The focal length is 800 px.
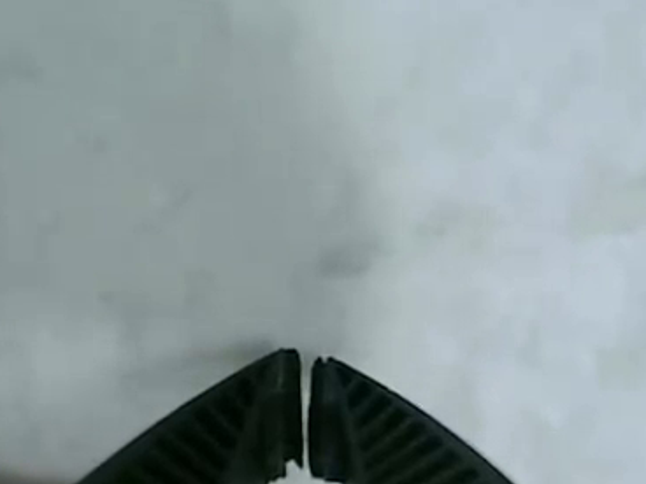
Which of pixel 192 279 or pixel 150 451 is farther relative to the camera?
pixel 192 279

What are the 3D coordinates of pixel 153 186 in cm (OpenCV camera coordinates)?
(-2.8, -0.9, 13.3)

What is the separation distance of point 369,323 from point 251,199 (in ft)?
0.097

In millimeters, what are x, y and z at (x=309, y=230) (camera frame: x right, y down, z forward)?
(-2, -2, 133)

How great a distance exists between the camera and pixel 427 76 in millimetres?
125

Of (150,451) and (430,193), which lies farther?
(430,193)

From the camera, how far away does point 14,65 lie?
0.420 ft

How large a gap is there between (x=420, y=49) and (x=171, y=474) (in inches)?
2.85

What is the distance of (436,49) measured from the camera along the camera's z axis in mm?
124

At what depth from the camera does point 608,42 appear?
12.0cm

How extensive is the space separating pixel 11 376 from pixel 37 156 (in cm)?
4.1

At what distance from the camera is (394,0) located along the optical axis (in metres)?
0.122

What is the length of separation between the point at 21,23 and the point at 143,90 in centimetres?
2.1

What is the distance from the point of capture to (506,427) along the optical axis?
14.2 cm

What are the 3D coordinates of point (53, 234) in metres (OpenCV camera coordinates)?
(-0.046, -0.001, 0.136)

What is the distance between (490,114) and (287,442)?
0.060 metres

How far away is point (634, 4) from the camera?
0.118 metres

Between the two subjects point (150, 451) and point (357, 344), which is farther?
point (357, 344)

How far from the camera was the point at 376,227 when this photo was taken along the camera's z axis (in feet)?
0.435

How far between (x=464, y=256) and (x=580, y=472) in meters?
0.046

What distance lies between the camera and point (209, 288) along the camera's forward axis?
13.8cm
